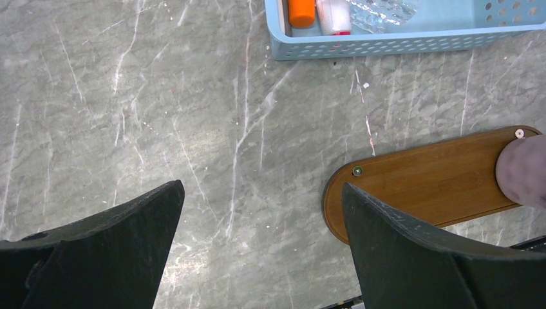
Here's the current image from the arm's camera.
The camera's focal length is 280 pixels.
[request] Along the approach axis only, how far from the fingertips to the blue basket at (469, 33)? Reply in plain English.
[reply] The forward offset of the blue basket at (469, 33) from the gripper's fingertips along the gripper's pointing direction is 18.2 cm.
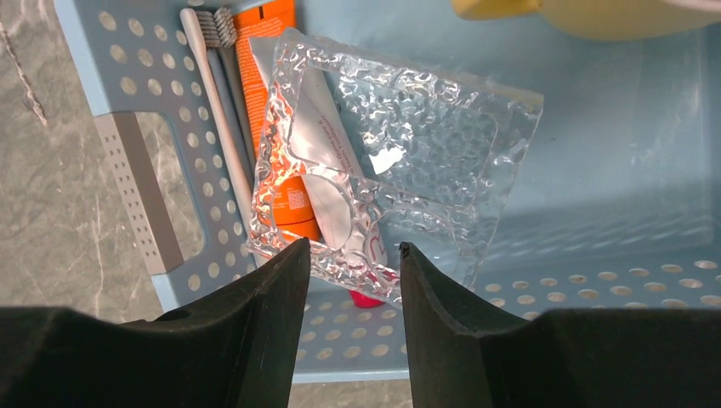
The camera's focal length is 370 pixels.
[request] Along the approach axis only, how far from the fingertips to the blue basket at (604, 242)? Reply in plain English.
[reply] The forward offset of the blue basket at (604, 242) from the gripper's fingertips along the gripper's pointing direction is 3.7 cm.
